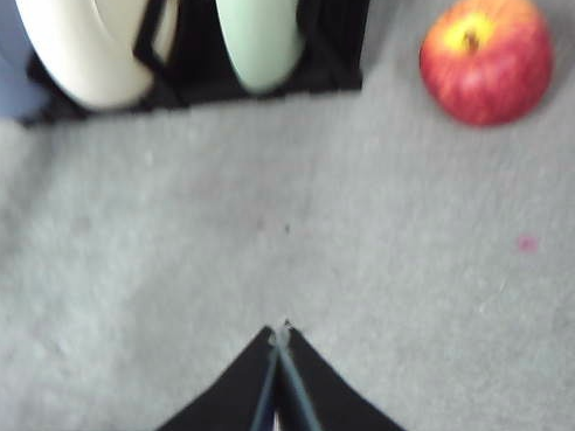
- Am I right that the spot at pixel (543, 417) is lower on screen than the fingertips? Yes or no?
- Yes
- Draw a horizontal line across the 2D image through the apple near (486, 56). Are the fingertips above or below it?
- Below
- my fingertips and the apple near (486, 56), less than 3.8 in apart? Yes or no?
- No
